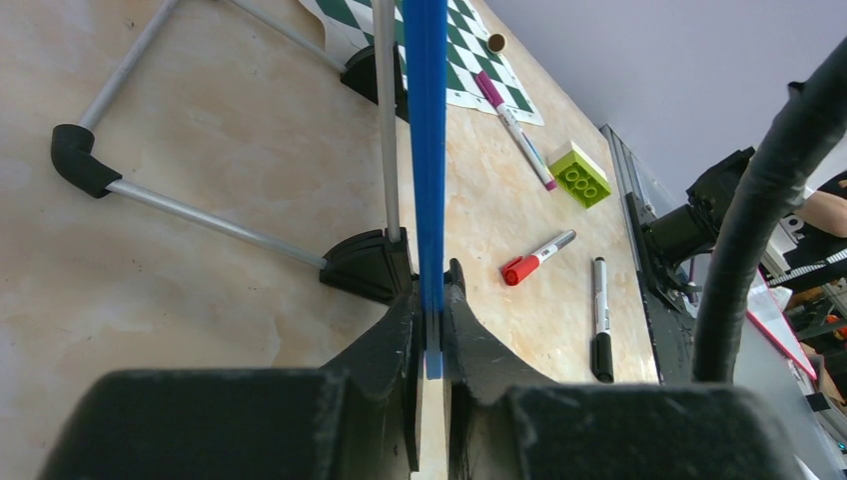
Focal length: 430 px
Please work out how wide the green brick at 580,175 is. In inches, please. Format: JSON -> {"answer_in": 1.6}
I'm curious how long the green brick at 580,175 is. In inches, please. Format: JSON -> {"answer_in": 2.9}
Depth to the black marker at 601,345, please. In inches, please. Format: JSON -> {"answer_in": 12.7}
